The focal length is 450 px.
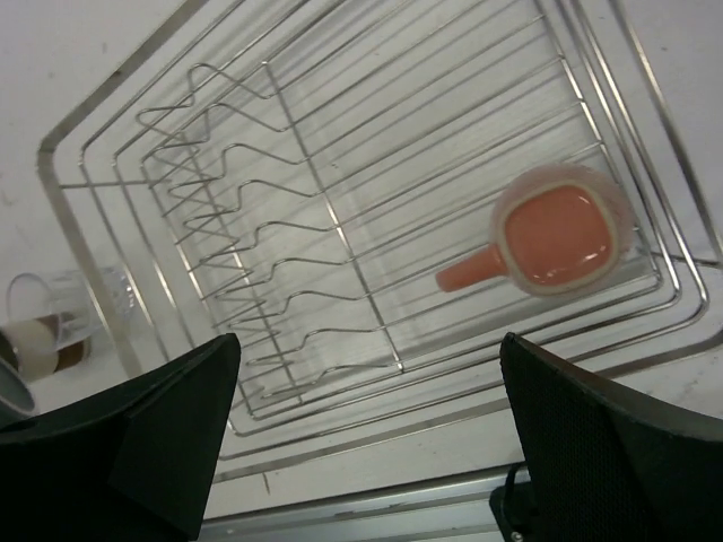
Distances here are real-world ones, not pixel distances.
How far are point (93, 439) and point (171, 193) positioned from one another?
0.424 meters

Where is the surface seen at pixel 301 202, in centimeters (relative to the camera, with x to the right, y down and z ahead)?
(-6.2, -6.7, 39.7)

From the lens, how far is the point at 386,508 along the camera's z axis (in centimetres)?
41.9

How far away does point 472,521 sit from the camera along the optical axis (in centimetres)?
38.6

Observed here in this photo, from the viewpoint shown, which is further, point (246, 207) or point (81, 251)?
point (246, 207)

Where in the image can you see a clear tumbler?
(51, 308)

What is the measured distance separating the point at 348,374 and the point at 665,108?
315mm

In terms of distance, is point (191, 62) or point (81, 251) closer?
point (81, 251)

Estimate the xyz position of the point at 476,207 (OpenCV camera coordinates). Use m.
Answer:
(0.081, -0.054, 0.340)

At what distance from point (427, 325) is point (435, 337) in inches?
0.45

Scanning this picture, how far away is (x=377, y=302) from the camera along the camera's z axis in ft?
1.264

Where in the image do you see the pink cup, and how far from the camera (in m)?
[560, 232], 0.197 m

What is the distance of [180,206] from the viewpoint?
45.0cm

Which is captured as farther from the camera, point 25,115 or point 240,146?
point 25,115

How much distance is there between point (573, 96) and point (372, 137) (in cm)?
15.0

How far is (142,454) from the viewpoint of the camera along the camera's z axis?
0.089 m

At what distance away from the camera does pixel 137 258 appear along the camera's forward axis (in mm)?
486

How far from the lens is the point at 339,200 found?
1.256ft

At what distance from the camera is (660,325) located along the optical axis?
1.003 feet
